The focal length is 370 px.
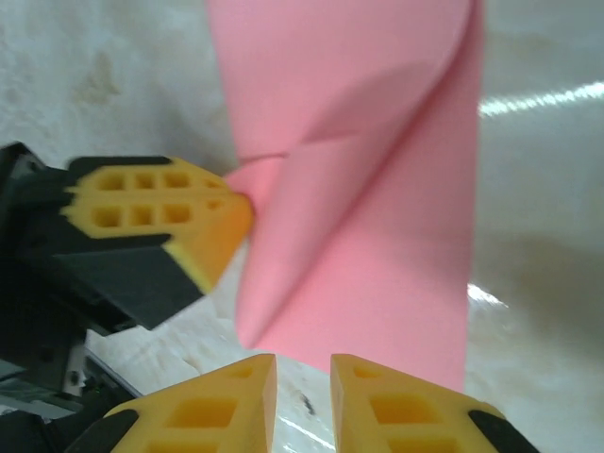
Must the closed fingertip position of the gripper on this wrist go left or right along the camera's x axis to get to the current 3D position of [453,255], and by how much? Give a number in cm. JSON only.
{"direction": "right", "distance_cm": 4.2}

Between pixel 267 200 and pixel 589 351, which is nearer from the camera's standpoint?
pixel 589 351

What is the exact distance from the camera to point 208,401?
7.0 centimetres

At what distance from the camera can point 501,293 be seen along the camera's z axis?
0.10 m

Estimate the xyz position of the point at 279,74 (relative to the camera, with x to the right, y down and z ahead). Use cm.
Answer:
(-0.8, -5.4, 12.7)

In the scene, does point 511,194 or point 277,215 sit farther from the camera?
point 277,215

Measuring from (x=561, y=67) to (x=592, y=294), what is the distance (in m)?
0.05

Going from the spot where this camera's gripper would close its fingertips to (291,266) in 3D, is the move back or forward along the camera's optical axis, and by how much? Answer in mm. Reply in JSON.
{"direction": "forward", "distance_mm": 45}

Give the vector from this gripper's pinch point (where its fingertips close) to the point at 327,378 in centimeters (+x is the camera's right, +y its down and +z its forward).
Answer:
(1.0, 2.9, 6.7)

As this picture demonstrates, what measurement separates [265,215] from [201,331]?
0.400ft

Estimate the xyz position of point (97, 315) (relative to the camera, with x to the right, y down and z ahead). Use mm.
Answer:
(-78, 32, 139)

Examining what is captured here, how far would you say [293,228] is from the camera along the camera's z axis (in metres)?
0.13

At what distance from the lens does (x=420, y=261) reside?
4.43 inches

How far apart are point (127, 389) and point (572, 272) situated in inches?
17.25

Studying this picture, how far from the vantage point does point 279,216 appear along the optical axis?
0.13 meters

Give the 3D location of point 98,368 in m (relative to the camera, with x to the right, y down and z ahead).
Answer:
(-0.234, 0.158, 0.422)

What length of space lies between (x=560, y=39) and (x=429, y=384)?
0.246ft

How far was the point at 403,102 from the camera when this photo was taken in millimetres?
101

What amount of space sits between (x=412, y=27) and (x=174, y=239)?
9.5 centimetres

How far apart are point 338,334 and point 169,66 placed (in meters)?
0.14

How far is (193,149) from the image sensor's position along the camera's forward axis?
17.4cm

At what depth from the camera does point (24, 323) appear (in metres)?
0.11

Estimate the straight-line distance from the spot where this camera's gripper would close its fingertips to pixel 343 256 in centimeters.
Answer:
4.9

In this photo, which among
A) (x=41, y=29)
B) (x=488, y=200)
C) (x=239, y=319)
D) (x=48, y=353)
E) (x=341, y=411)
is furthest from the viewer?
(x=41, y=29)

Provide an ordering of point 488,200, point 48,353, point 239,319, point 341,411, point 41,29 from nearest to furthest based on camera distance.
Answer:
point 341,411 → point 488,200 → point 48,353 → point 239,319 → point 41,29

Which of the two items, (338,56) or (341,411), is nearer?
(341,411)

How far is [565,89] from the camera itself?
7.7cm
